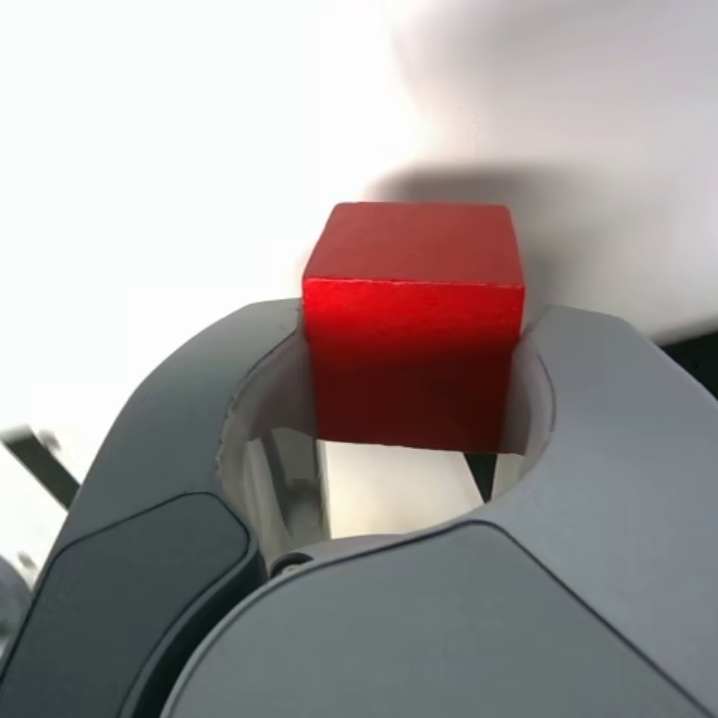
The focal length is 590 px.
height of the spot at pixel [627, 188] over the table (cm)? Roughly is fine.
0 cm
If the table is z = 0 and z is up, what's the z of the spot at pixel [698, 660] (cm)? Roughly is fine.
14 cm
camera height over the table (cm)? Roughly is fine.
17 cm
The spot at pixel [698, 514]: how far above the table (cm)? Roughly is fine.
13 cm
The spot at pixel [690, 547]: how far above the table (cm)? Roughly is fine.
13 cm
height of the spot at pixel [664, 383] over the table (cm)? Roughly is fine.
10 cm
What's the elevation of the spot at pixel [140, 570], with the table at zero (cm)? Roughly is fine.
14 cm
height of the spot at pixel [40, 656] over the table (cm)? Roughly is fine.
15 cm
